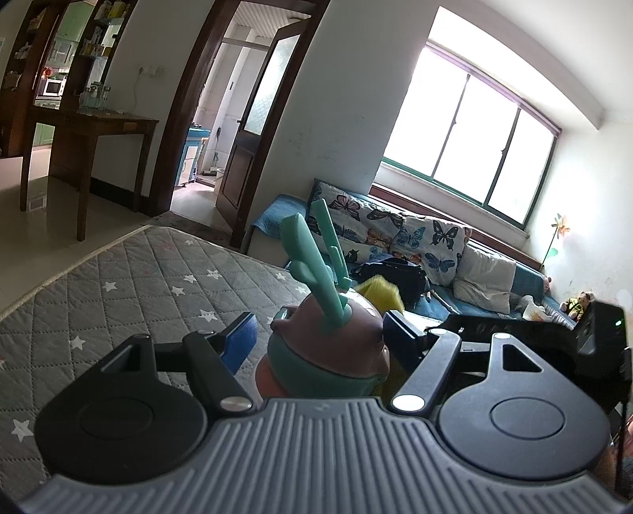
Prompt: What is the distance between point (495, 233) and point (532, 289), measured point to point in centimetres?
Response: 80

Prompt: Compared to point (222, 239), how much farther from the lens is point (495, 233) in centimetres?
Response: 47

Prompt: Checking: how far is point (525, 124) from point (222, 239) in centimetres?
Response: 328

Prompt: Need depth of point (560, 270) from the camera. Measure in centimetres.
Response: 209

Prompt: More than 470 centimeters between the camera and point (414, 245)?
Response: no

